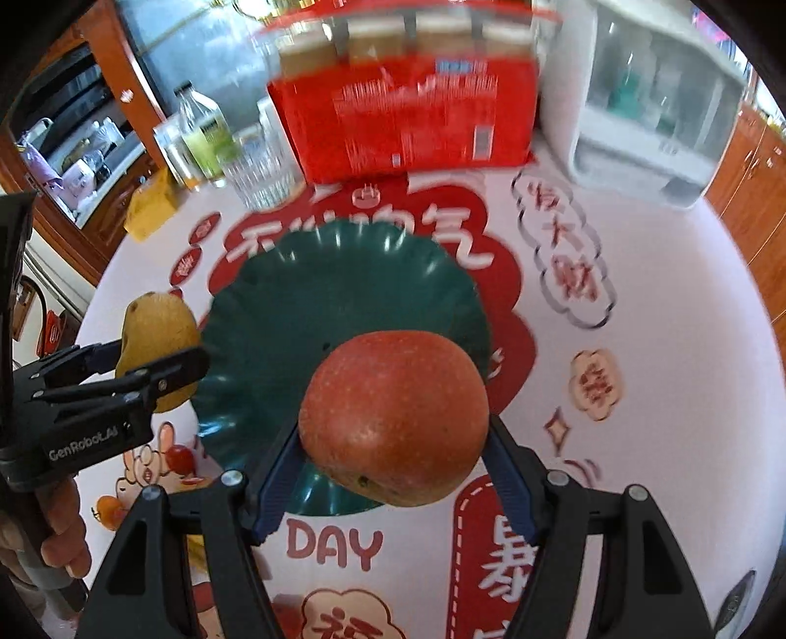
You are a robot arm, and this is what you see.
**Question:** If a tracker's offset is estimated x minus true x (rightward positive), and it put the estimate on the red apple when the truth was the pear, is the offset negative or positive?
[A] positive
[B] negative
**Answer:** A

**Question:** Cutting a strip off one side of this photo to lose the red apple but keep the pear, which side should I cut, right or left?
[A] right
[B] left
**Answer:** A

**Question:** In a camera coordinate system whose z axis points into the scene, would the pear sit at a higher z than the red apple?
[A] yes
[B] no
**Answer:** A

